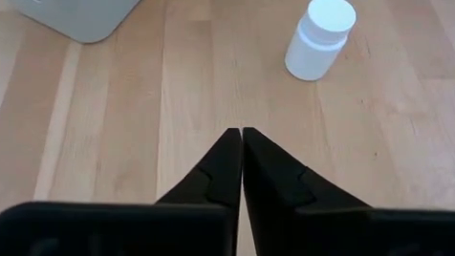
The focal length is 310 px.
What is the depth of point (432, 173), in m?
0.241
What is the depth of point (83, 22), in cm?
27.1
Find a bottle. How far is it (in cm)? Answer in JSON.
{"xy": [328, 20], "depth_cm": 22.5}
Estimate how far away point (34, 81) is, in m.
0.280
